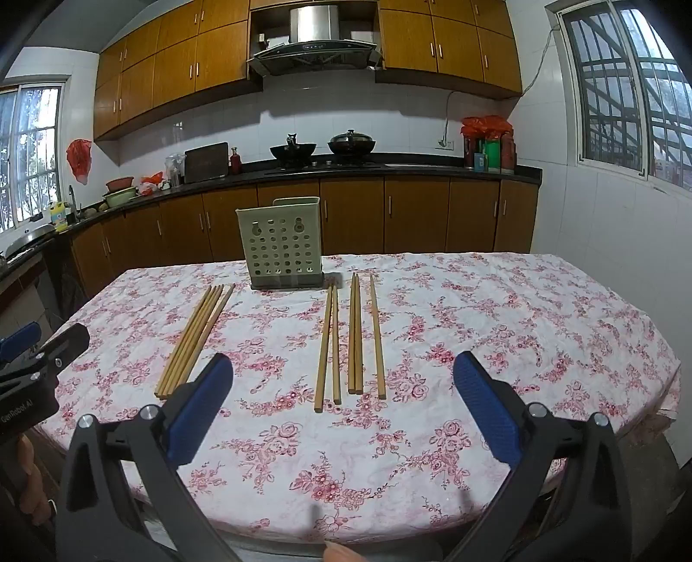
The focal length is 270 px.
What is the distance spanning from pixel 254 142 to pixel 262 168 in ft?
0.765

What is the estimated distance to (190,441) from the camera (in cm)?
6.4

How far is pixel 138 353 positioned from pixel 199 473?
0.223 meters

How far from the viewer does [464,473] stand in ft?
0.511

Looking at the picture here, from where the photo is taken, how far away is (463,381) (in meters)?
0.101

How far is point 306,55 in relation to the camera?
125.7 cm

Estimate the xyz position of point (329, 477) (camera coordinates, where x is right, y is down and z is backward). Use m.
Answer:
(-0.012, 0.152, -0.167)

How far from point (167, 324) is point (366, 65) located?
2130 mm

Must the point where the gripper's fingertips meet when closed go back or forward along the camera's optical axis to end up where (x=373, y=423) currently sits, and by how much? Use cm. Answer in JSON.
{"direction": "forward", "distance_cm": 8.6}

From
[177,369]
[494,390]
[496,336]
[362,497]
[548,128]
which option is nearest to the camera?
[494,390]

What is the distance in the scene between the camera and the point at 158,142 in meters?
1.736

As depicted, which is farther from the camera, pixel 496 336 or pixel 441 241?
pixel 441 241

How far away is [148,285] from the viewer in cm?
48.0

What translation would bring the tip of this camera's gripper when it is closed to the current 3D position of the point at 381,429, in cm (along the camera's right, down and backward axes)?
(3.2, 9.4, -7.8)

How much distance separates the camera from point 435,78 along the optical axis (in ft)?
4.660

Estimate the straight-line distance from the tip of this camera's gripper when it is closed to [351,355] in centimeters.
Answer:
17.3

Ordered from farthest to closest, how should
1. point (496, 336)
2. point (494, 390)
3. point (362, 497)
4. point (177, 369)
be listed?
1. point (496, 336)
2. point (177, 369)
3. point (362, 497)
4. point (494, 390)

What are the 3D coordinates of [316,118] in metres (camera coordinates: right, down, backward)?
(-0.214, -1.268, -1.773)

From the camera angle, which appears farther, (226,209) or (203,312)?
(226,209)

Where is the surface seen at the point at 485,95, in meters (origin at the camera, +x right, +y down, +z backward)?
(1.196, -1.581, -1.604)

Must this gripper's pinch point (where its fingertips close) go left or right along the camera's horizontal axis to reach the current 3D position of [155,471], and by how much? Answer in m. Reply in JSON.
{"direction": "left", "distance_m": 0.047}

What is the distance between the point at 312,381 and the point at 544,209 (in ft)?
6.501

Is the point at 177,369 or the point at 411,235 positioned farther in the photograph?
the point at 411,235

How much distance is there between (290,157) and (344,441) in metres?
1.706

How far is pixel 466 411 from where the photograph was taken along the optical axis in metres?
0.214

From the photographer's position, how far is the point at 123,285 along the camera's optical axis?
18.96 inches

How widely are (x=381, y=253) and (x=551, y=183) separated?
52.59 inches
